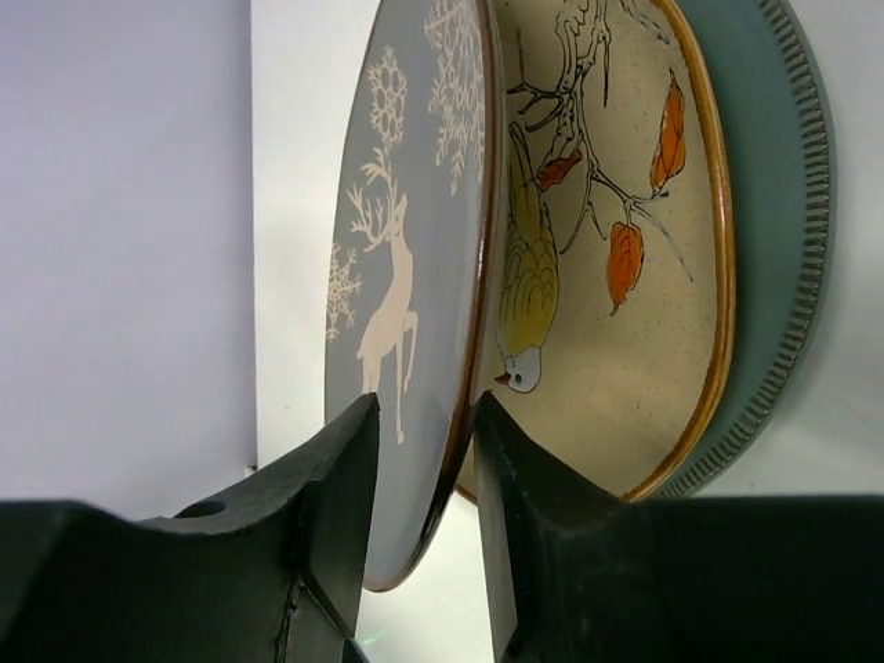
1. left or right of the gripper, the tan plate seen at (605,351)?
Right
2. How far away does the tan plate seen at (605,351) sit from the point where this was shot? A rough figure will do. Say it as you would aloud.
One hundred seventy-five millimetres
